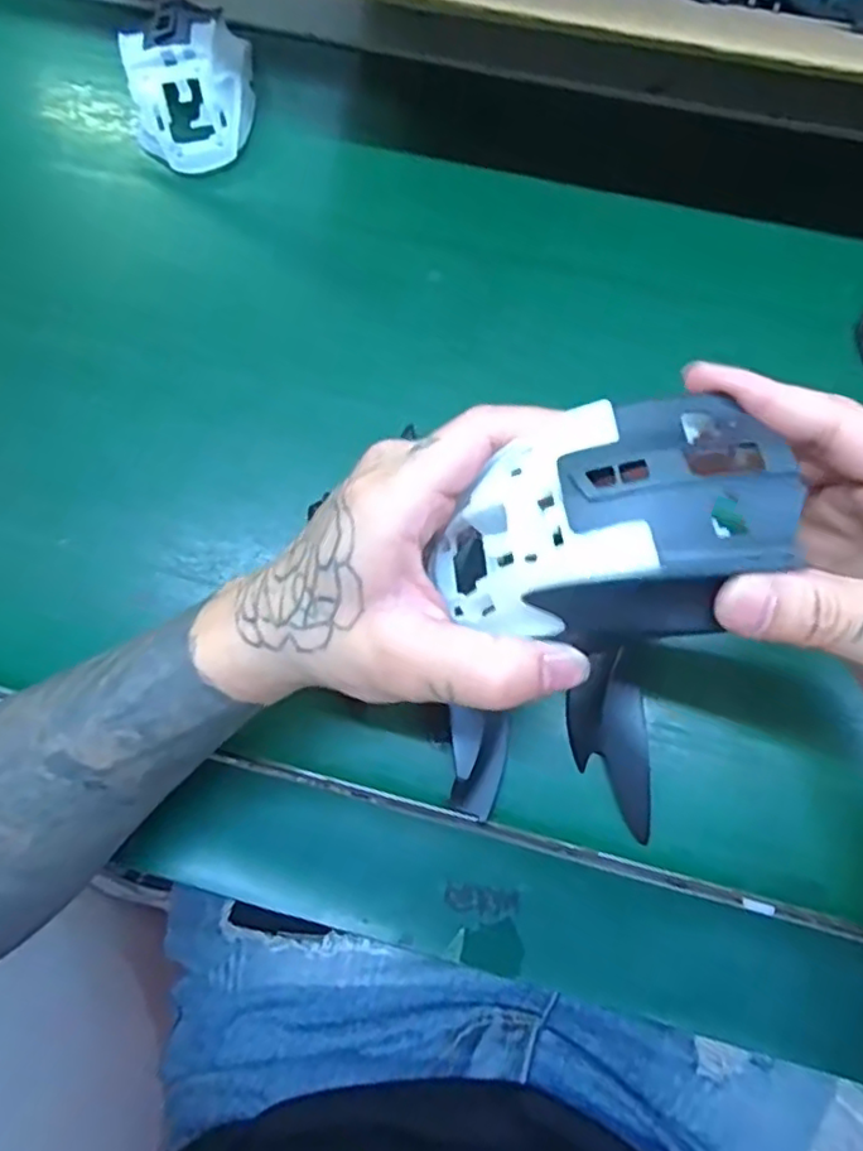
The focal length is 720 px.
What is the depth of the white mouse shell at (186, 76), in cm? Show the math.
Endpoints: (183, 0), (184, 175)
True size ≈ 9.9 cm
Size in the image = √((184 − 183)² + (175 − 0)²) = 175 px
Depth = focal length × true size ÷ size in the image = 720 × 9.9 ÷ 175 = 40.7 cm
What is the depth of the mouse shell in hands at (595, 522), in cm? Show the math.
Endpoints: (430, 553), (805, 496)
True size ≈ 11.5 cm
Size in the image = √((805 − 430)² + (553 − 496)²) = 379 px
Depth = focal length × true size ÷ size in the image = 720 × 11.5 ÷ 379 = 21.8 cm
